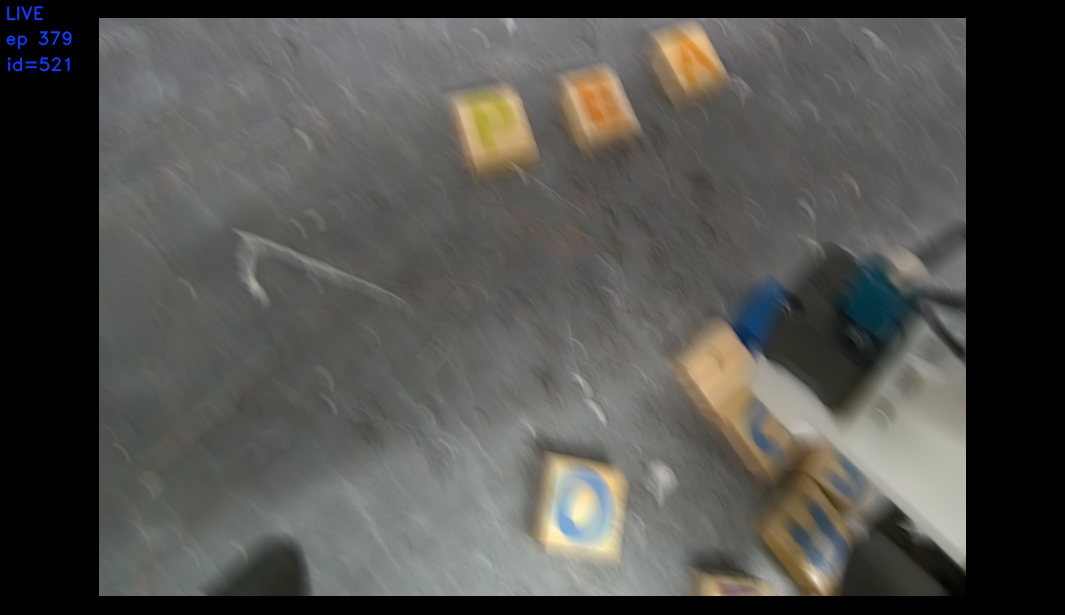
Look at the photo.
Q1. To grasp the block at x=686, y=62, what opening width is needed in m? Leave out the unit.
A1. 0.034

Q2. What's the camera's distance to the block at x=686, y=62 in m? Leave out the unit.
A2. 0.300

